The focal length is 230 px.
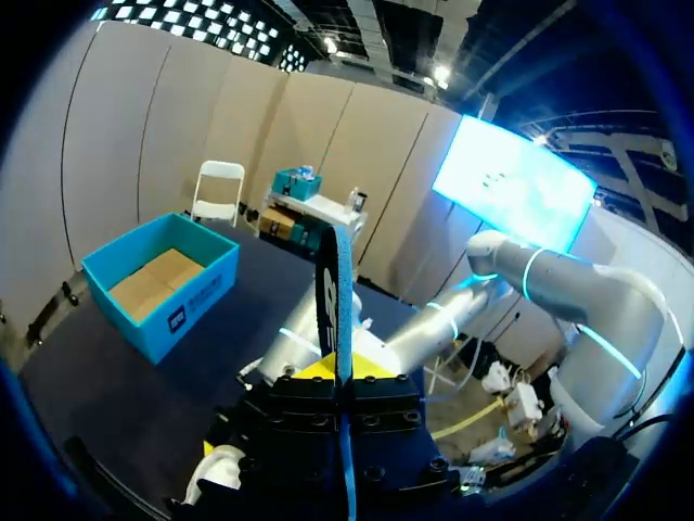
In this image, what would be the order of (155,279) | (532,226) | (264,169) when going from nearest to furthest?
(155,279) < (532,226) < (264,169)

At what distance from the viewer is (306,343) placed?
314 millimetres

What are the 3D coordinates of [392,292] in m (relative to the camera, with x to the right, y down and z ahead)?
(0.464, 0.262, 2.227)

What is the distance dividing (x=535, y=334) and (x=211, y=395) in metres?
2.783

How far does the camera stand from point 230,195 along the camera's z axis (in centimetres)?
230.2

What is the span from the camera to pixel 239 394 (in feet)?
1.277

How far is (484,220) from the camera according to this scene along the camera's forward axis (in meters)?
1.273

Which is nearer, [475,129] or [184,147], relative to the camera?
[475,129]

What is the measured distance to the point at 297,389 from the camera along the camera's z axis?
0.079 m

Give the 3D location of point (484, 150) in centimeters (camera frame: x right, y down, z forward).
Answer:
(90.2, -75.0, 115.0)

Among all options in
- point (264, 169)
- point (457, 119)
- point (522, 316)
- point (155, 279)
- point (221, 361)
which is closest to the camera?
point (221, 361)

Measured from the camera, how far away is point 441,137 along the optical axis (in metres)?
1.560

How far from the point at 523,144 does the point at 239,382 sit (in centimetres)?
167.0

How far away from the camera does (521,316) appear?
179.9cm

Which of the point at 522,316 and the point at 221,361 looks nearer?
the point at 221,361

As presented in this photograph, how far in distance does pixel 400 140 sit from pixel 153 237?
1870 mm

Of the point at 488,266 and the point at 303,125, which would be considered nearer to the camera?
the point at 488,266

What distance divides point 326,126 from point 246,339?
6.768 feet

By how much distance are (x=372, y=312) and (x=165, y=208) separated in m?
2.244

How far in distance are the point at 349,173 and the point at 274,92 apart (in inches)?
52.57

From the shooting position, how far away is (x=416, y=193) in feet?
5.974

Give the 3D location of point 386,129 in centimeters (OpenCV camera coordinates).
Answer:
(36.0, -118.1, 171.7)

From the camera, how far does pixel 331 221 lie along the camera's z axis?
5.375 ft
